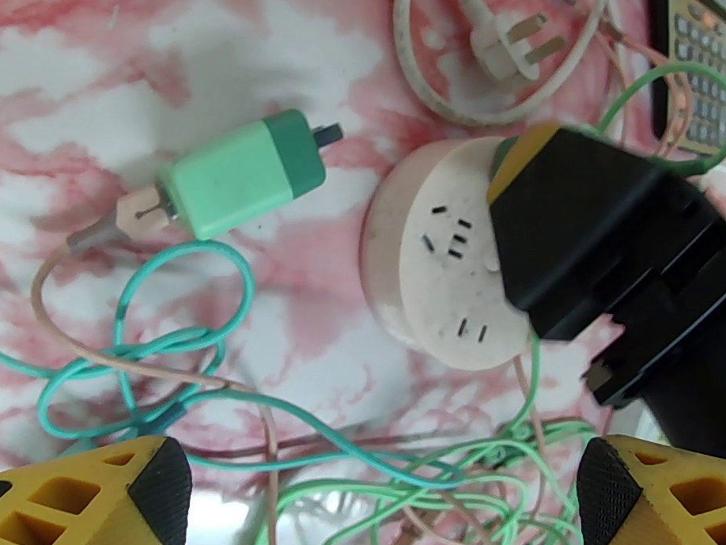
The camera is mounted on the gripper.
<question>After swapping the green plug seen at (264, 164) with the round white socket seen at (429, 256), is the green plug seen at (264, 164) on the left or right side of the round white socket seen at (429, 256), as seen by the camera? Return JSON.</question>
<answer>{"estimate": "right"}</answer>
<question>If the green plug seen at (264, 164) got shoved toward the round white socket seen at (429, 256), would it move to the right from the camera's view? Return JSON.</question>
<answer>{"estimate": "yes"}</answer>
